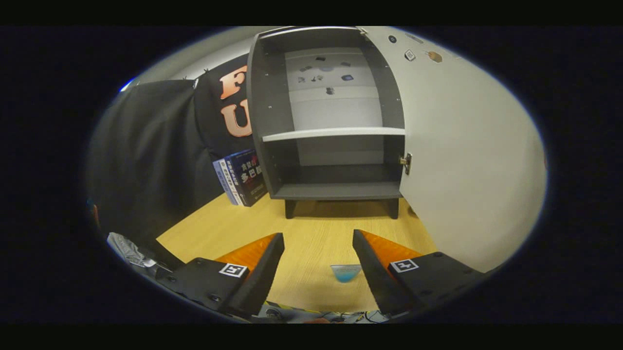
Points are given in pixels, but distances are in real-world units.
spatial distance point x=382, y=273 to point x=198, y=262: 0.116 m
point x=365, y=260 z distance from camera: 0.101 m
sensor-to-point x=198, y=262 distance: 0.070 m
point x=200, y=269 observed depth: 0.063 m
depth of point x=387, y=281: 0.060 m
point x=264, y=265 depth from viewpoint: 0.087 m
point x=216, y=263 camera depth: 0.074 m
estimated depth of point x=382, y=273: 0.069 m
